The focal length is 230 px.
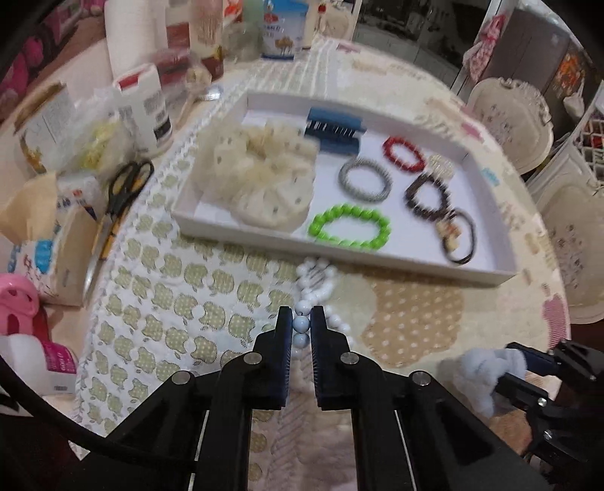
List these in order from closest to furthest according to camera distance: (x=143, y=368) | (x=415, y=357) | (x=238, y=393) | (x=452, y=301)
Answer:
(x=238, y=393) < (x=143, y=368) < (x=415, y=357) < (x=452, y=301)

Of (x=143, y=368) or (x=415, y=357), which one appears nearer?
(x=143, y=368)

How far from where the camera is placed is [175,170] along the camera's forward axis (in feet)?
0.681

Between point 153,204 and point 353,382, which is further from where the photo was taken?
point 153,204

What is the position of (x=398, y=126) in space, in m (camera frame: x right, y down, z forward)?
(0.133, -0.174, 0.263)

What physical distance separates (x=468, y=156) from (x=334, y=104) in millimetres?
217

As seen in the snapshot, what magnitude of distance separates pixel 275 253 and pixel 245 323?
0.194 ft

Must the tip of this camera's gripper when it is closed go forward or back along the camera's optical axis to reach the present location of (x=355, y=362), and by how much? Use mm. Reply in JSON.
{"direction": "back", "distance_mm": 54}

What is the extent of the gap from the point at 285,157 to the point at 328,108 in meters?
0.133

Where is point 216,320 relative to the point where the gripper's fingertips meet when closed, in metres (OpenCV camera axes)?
(-0.060, 0.013, 0.023)

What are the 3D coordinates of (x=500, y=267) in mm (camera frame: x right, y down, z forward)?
(231, 16, 196)

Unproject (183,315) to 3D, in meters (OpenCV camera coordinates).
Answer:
(-0.087, 0.045, 0.150)

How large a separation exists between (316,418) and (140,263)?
18.1 centimetres

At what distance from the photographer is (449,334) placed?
0.548 feet

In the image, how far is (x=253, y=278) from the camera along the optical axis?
0.171m

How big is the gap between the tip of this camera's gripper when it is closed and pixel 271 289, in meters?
0.045

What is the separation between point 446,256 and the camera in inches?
7.88

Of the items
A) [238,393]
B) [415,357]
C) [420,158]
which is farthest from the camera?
[420,158]

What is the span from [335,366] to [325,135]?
228mm

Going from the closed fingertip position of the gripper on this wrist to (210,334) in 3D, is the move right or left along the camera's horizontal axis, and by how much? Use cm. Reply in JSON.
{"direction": "left", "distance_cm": 6.4}

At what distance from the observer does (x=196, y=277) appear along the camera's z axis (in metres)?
0.164

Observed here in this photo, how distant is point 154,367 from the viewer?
0.129 metres

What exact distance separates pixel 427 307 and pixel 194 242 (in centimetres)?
20.4

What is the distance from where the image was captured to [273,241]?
0.163m

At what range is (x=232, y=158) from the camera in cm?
17.7

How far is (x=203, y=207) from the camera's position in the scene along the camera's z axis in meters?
0.191

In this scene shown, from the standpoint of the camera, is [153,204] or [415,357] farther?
[153,204]
